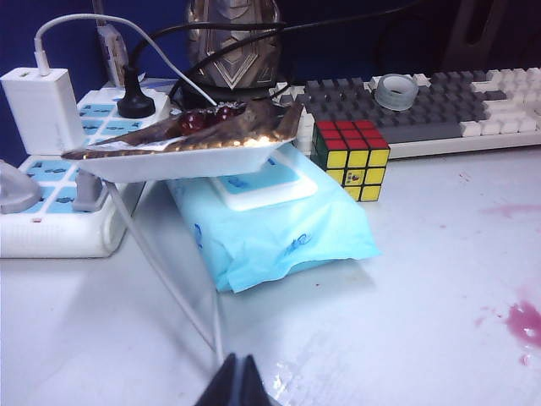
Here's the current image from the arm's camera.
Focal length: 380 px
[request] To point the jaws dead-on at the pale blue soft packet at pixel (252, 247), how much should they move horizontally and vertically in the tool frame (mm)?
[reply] 8 millimetres to the left, then 60 millimetres down
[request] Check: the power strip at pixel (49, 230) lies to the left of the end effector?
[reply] Yes
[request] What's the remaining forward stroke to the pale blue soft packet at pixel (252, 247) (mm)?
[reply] Around 130 millimetres
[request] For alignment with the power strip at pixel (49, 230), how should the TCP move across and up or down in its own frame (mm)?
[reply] 153 millimetres to the left, then 69 millimetres down
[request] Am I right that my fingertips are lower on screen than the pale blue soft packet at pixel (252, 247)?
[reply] Yes
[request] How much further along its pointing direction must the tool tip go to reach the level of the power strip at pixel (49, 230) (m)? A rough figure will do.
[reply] Around 0.16 metres
